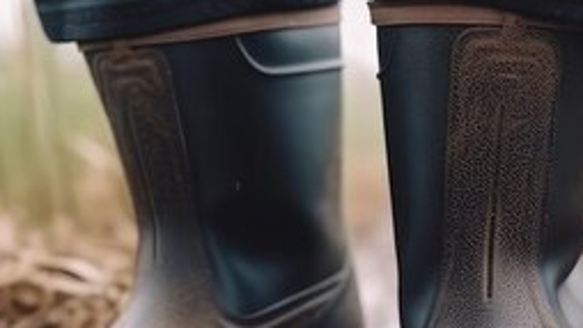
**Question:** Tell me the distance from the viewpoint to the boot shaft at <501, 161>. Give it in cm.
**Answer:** 88

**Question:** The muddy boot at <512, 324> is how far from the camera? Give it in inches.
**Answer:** 35

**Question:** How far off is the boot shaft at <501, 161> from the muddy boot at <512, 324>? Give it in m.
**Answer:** 0.07

